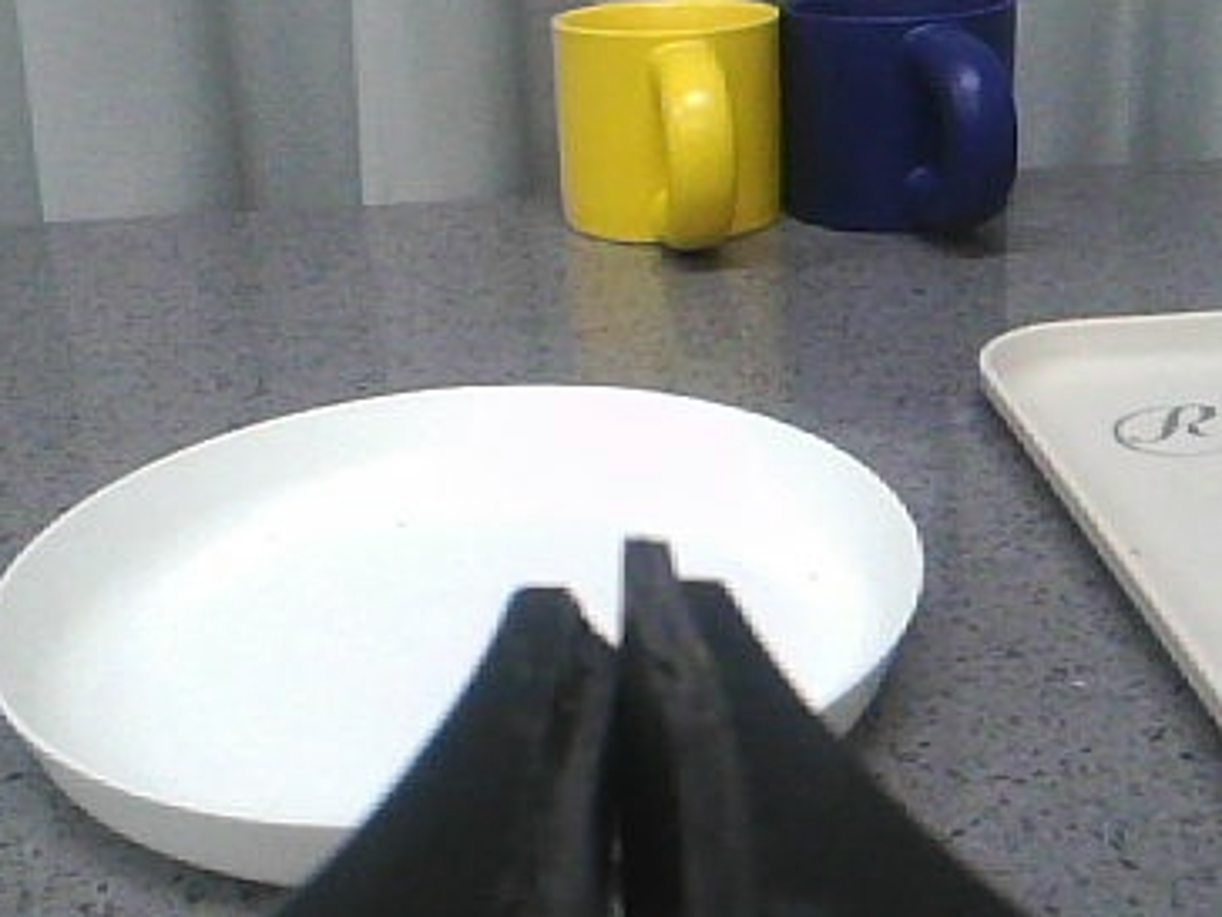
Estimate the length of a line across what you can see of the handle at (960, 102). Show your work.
Physical size ≈ 7.2 cm
Opposite edges: (959, 27), (963, 229)
Size in the image = sqrt((963 - 959)^2 + (229 - 27)^2) = 202 px
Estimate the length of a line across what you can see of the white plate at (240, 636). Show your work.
Physical size ≈ 18.1 cm
Opposite edges: (16, 726), (882, 483)
Size in the image = sqrt((882 - 16)^2 + (726 - 483)^2) = 899 px
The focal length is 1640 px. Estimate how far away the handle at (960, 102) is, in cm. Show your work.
Depth = focal length * physical size / size in the image = 1640 * 7.2 / 202 = 58.5 cm
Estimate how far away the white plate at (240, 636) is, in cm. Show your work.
Depth = focal length * physical size / size in the image = 1640 * 18.1 / 899 = 33.0 cm
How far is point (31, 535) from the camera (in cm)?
41.0
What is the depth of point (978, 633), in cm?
33.6
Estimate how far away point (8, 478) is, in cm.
44.4
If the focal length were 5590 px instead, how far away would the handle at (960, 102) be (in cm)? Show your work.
Depth = focal length * physical size / size in the image = 5590 * 7.2 / 202 = 199.2 cm
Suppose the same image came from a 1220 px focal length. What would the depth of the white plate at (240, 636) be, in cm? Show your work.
Depth = focal length * physical size / size in the image = 1220 * 18.1 / 899 = 24.6 cm
